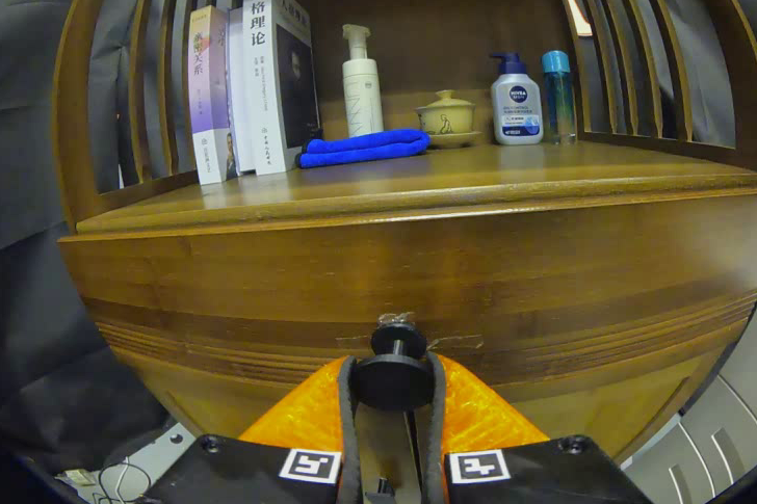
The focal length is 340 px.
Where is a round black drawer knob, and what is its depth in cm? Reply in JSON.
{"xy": [393, 375], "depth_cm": 12.7}
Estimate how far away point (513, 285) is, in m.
0.15
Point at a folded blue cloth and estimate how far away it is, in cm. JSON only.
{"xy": [364, 148], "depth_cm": 33.5}
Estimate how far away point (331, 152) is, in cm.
33.2
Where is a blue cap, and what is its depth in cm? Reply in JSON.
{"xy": [555, 62], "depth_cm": 34.3}
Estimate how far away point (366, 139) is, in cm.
33.5
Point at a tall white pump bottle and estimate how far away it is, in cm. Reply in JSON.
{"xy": [361, 84], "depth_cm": 36.0}
